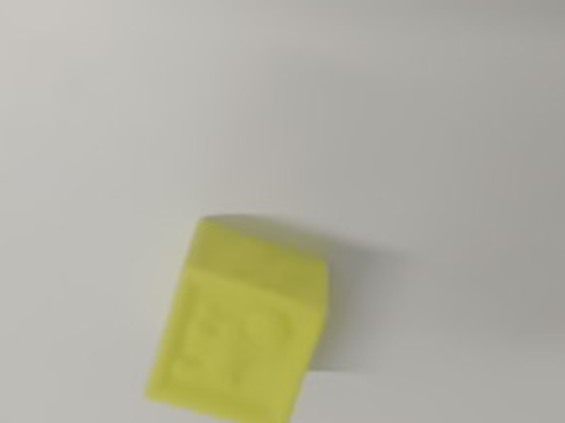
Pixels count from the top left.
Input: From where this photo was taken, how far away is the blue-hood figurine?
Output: I can't spot any blue-hood figurine.
